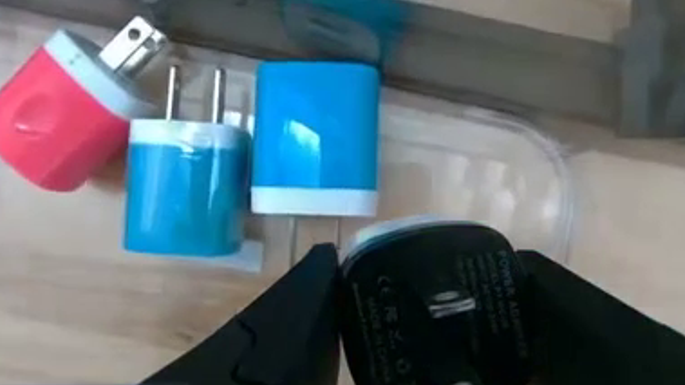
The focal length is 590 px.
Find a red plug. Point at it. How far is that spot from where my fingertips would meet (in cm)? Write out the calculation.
Where the fingertips would meet: pixel (430, 274), depth ≈ 10.9 cm
Red plug: pixel (51, 123), depth ≈ 15.2 cm
Ahead = object depth − fingertip depth = 15.2 − 10.9 = 4.3 cm
Right of the fingertips ≈ -9.4 cm
Down from the fingertips ≈ -3.2 cm
Total distance = √(ahead² + right² + down²) = √(4.3² + (-9.4)² + (-3.2)²) = 10.8 cm
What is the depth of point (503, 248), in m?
0.097
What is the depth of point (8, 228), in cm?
18.2
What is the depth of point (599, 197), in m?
0.181
